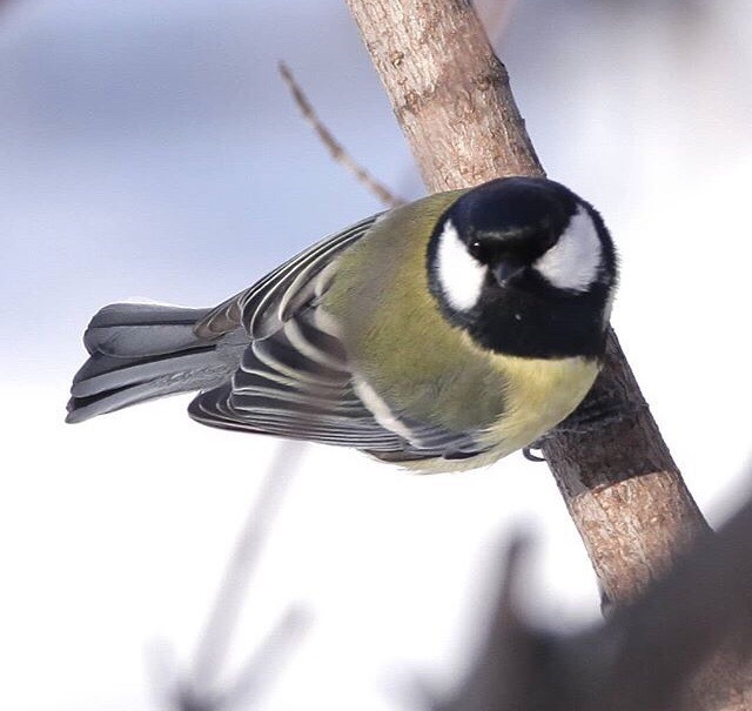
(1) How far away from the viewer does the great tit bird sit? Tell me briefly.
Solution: Close to 14.3 in.
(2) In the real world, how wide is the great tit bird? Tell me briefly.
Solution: I'd put it at 2.1 in.
